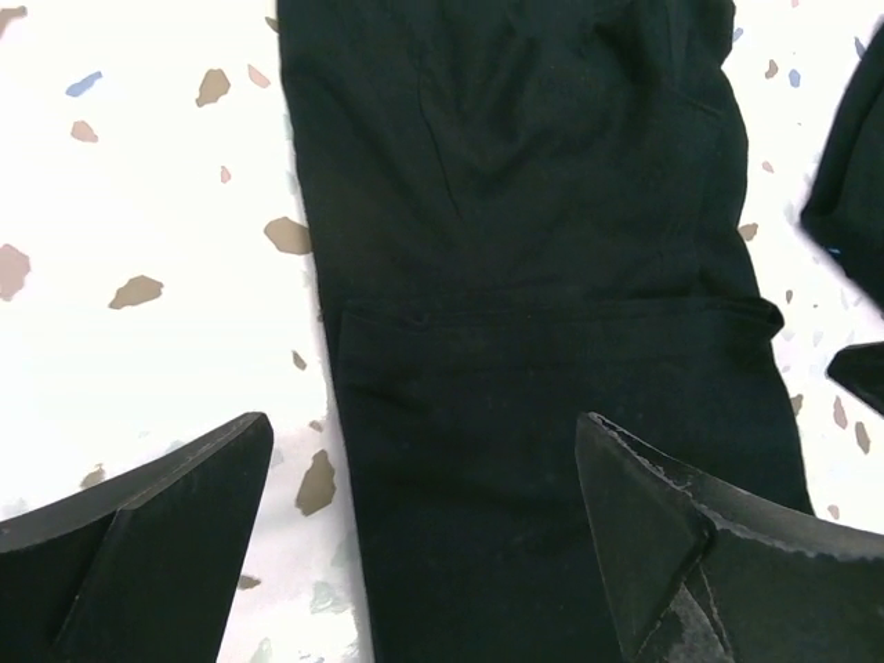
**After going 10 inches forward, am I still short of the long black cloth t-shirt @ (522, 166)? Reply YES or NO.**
NO

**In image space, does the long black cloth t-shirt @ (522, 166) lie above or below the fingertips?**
Above

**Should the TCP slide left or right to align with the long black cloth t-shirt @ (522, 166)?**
Right

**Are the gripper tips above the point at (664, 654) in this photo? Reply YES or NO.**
YES

